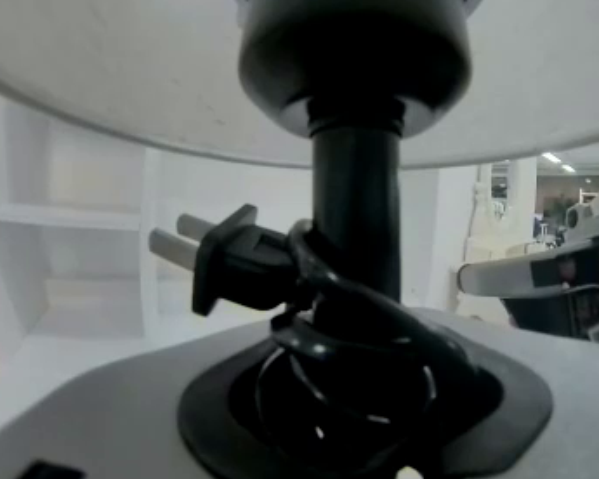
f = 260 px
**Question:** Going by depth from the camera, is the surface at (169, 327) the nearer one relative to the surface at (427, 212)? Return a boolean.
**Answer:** True

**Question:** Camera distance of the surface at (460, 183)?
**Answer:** About 109.5 cm.

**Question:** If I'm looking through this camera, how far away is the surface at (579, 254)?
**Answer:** About 12.8 cm.

